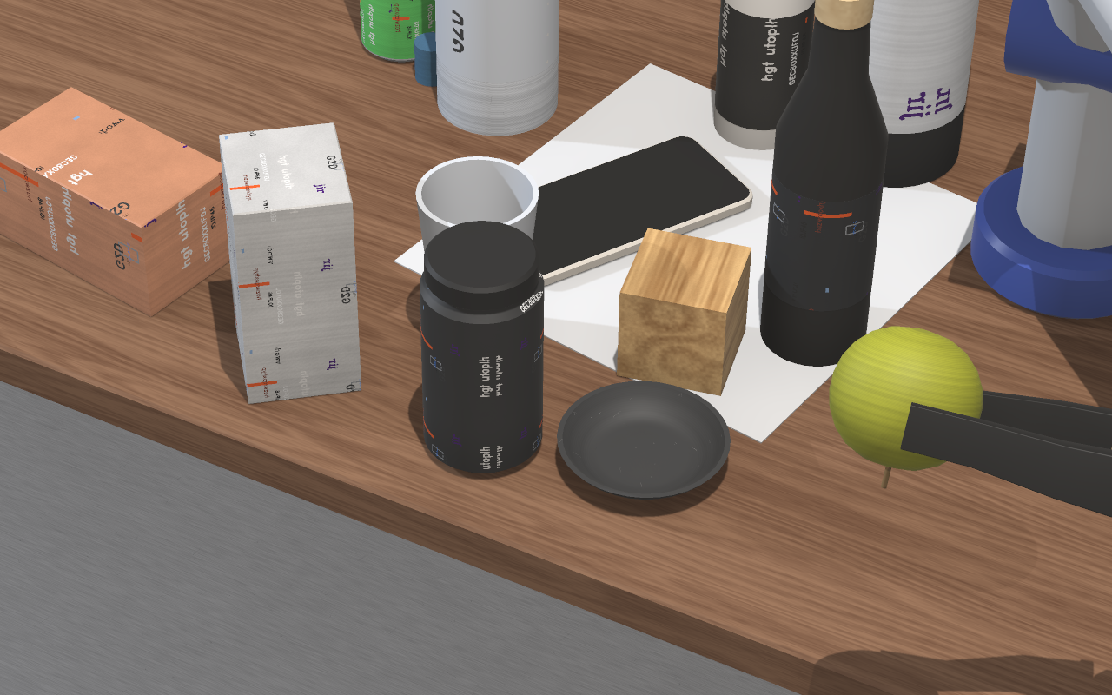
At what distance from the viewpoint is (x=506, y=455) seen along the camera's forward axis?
141.3 cm

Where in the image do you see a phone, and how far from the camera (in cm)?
(632,203), 159.3 cm

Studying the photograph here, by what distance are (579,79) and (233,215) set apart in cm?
38.6

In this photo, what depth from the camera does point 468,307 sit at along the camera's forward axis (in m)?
1.349

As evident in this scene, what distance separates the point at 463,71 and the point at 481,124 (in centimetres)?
3.8

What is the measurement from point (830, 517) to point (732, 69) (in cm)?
33.9

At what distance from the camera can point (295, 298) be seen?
142.4 cm

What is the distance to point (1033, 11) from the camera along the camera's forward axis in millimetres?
1428

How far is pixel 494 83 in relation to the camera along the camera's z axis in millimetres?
1634

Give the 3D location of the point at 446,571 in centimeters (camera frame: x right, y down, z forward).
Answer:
(-10.3, 21.2, 253.6)

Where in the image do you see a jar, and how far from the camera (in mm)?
(482, 347), 1361 mm

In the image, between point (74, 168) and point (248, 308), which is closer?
point (248, 308)

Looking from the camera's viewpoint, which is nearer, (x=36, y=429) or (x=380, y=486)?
(x=380, y=486)

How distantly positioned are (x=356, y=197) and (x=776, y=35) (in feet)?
0.882

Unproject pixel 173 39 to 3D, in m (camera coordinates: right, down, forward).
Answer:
(-0.248, -0.199, 1.737)

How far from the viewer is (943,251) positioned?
157.5cm

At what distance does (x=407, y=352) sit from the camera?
59.10 inches

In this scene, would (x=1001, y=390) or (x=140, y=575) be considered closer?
(x=1001, y=390)

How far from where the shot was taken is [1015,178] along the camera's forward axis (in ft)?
5.156
